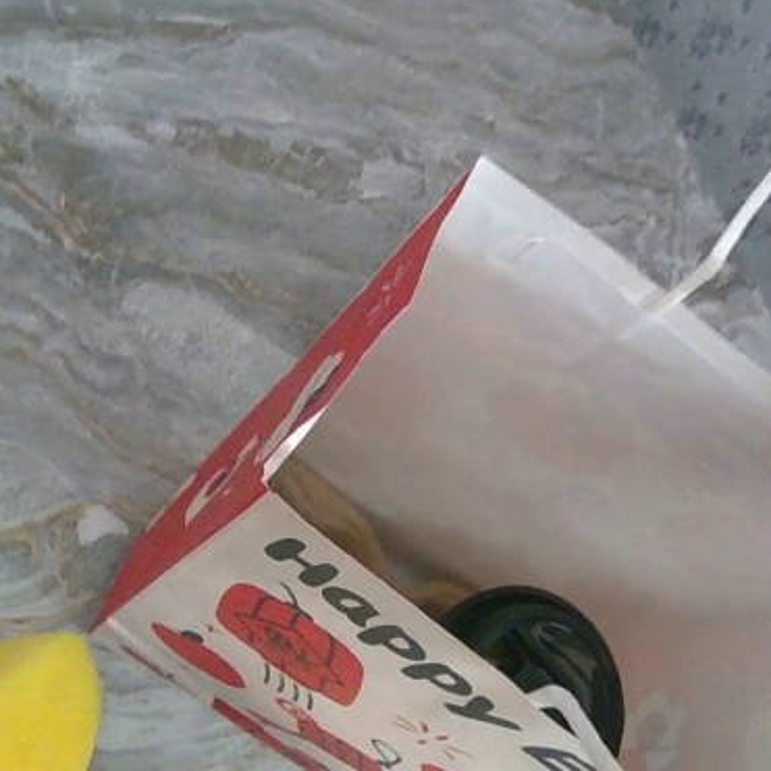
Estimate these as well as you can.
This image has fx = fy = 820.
The bag at x=530, y=433 — depth?
=> Estimated at 30.3 cm.
How much more forward travel do the fingers need to be level with the black lid at x=526, y=630?
=> About 17.1 cm along the axis.
Can you see if the bag at x=530, y=433 is left of the fingertips? Write 1 for yes and 0 for no.
=> 0
Where is the black lid at x=526, y=630 left-right relative to the gripper fingers, and how far?
=> For the black lid at x=526, y=630: 1.7 cm to the right.
